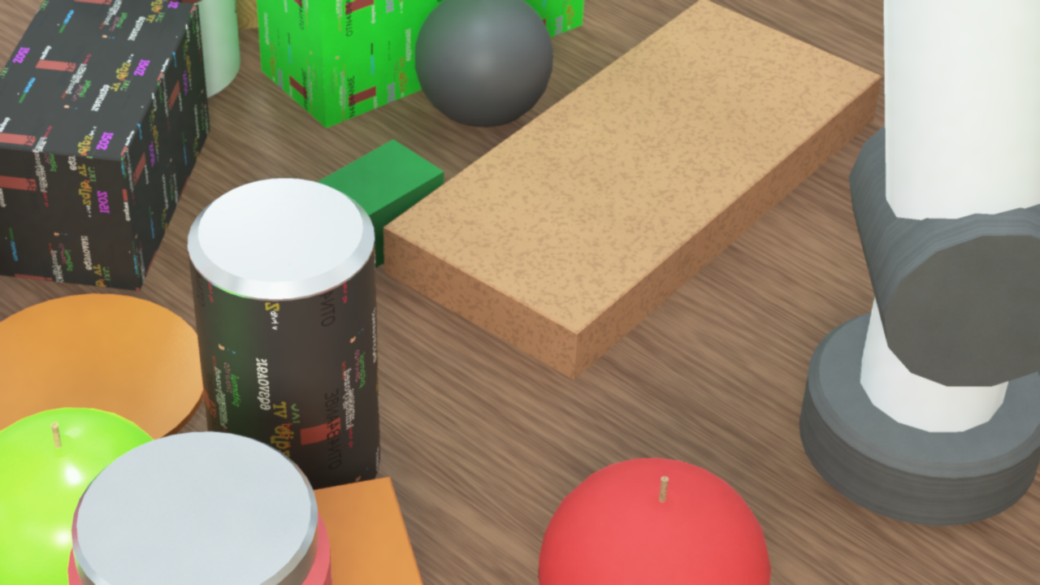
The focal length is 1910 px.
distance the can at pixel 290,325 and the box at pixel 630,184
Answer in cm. approx. 24.0 centimeters
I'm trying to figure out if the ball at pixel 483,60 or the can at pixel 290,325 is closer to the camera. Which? the can
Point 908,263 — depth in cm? approx. 66.8 centimeters
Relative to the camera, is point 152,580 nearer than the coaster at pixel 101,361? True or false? true
